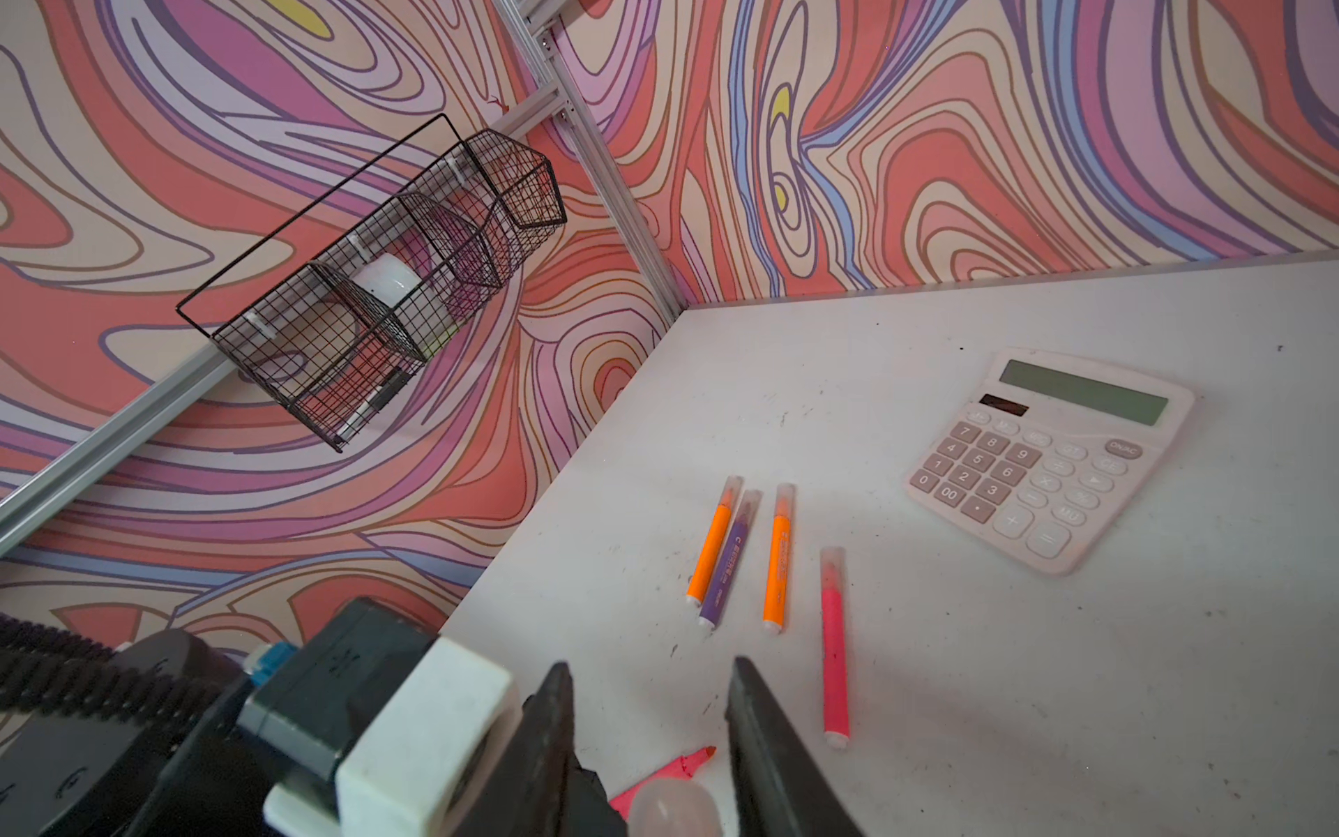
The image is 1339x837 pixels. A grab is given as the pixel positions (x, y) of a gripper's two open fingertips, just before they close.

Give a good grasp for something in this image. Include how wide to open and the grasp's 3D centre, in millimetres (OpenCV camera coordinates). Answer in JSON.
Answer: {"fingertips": [[812, 633], [861, 633]], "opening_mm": 36, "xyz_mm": [145, 151, 349]}

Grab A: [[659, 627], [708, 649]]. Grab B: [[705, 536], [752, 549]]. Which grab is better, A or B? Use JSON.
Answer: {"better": "B", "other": "misses"}

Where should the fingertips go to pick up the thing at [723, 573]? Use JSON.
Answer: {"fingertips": [[697, 538], [762, 539]]}

